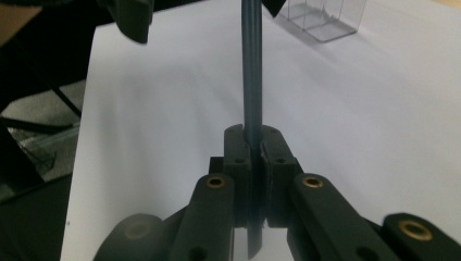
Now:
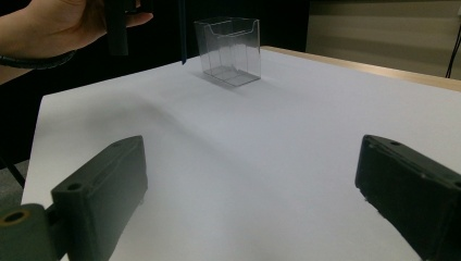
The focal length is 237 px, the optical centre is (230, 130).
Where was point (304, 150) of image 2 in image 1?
[422, 180]
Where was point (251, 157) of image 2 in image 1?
[339, 173]
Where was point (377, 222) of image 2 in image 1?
out of view
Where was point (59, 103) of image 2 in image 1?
[111, 42]
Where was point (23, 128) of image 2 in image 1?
[87, 48]
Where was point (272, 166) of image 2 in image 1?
[369, 198]
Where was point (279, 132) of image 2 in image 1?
[383, 136]
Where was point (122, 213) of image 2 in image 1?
on the gripper
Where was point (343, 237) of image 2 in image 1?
out of view
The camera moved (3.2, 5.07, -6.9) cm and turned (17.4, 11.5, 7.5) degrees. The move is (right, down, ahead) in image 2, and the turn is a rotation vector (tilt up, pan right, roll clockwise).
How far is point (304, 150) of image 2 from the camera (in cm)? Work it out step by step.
Same point in image 1: (422, 180)
Lens distortion: small
With the camera's turn undone = (422, 180) rotated by (-17.4, -11.5, -7.5) degrees = (376, 227)
Disparity in y = 227 − 150 = 77 px
Pixels from centre = 227 − 130 = 97 px
Depth = (focal length × move down − pixels from centre × move ahead) / disparity = (237 × 5.07 − 97 × (-6.9)) / 77 = (1201.59 − (-669.3)) / 77 = 1870.89 / 77 = 24.3 cm
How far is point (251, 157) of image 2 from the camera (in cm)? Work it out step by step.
Same point in image 1: (339, 173)
Lens distortion: small
With the camera's turn undone = (339, 173) rotated by (-17.4, -11.5, -7.5) degrees = (302, 235)
Disparity in y = 235 − 157 = 78 px
Pixels from centre = 235 − 130 = 105 px
Depth = (focal length × move down − pixels from centre × move ahead) / disparity = (237 × 5.07 − 105 × (-6.9)) / 78 = (1201.59 − (-724.5)) / 78 = 1926.09 / 78 = 24.7 cm
